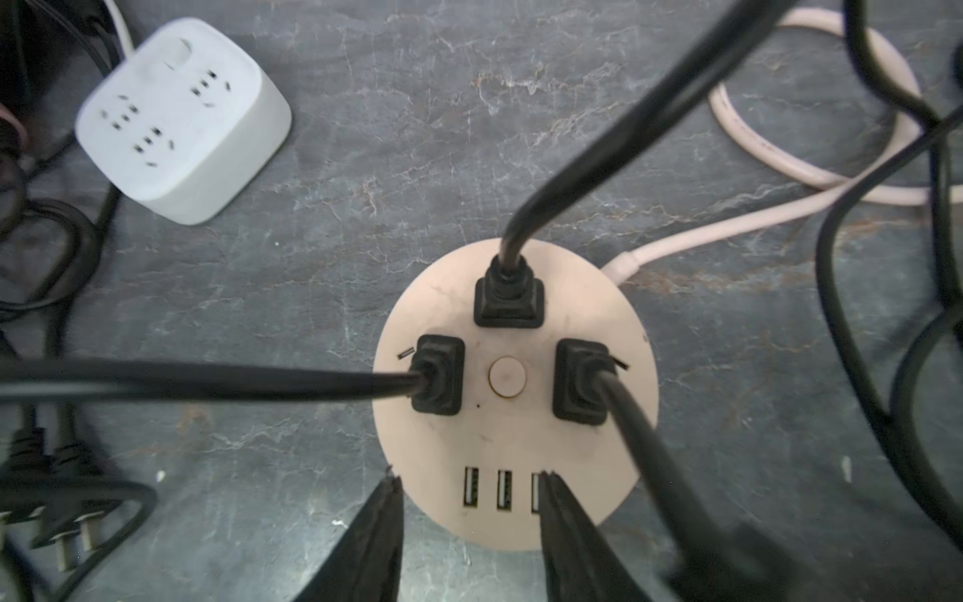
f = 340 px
If both were the same real size, which would look smaller in the photo: the white power strip or the round beige socket hub? Answer: the white power strip
Which of the round beige socket hub or the white power strip would a wiper moving downward from the image's top border reach sooner? Answer: the white power strip
If I exchange the positions of the round beige socket hub and the white power strip, which way does the round beige socket hub travel in this photo, left or right? Answer: left
Suppose a person claims the white power strip is closer to the lens than the round beige socket hub. Is that person wrong or right? Answer: wrong
Sliding the round beige socket hub away from the white power strip? Push it left or right, as the camera sees it? Answer: right
Reading the picture as a north-up map, is the round beige socket hub further south than the white power strip? Answer: yes
